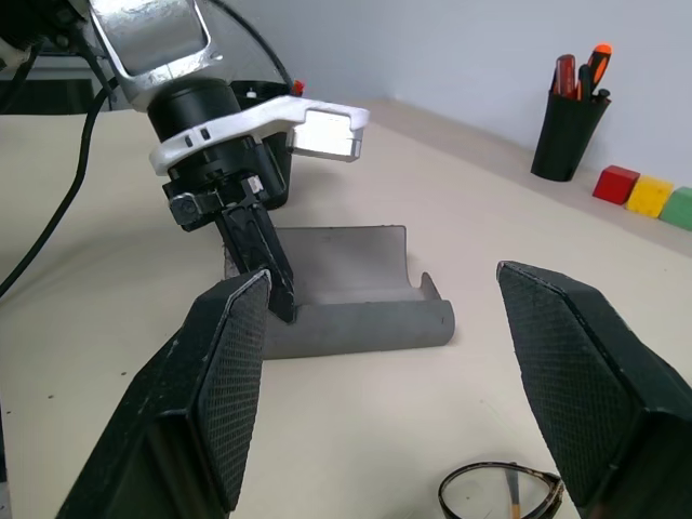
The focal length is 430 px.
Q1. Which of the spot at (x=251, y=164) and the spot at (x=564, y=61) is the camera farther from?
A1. The spot at (x=564, y=61)

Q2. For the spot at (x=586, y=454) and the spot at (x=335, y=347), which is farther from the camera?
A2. The spot at (x=335, y=347)

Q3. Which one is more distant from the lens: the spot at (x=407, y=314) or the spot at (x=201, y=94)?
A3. The spot at (x=407, y=314)

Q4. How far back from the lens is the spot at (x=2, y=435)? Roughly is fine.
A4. About 215mm

